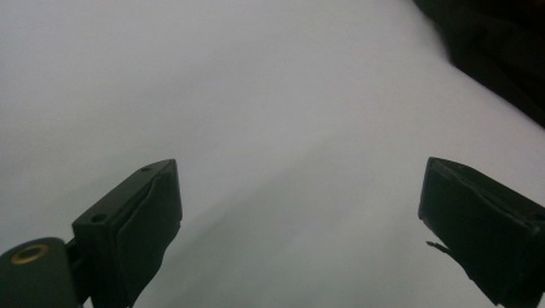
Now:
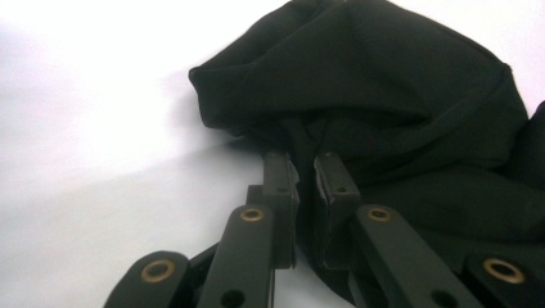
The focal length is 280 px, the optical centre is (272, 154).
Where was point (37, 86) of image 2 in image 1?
out of view
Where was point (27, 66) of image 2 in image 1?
out of view
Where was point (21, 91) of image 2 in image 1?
out of view
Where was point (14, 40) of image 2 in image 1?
out of view
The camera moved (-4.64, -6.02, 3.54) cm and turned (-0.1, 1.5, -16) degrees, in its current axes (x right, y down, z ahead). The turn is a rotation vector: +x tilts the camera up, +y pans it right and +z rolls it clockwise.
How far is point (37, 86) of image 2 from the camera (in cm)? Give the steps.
Same point in image 1: out of view, so can't triangulate
Depth by eye ≈ 10.7 cm
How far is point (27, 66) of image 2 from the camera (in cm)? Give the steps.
Same point in image 1: out of view, so can't triangulate
Depth by eye ≈ 10.9 cm
